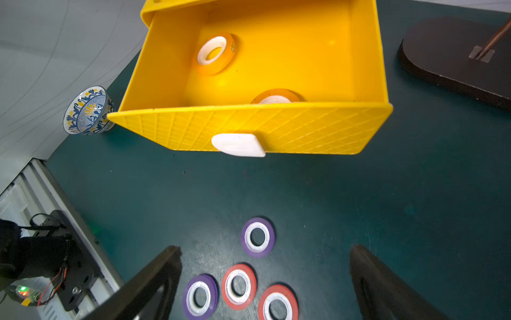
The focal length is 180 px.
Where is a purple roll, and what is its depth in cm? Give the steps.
Location: (256, 251)
Endpoints: (241, 237), (274, 237)
Apparent size = 274 - 241 = 33 px
Actual size: about 5.3 cm
Distance = focal length * actual size / apparent size = 180 * 5.3 / 33 = 28.9 cm
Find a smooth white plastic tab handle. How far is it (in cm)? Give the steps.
Location: (240, 144)
Endpoints: (212, 143), (260, 145)
Apparent size = sqrt((260 - 212)^2 + (145 - 143)^2) = 48 px
Actual size: about 3.5 cm
Distance = focal length * actual size / apparent size = 180 * 3.5 / 48 = 13.1 cm
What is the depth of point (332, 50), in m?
0.178
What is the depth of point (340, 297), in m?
0.237
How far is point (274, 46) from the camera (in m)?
0.195
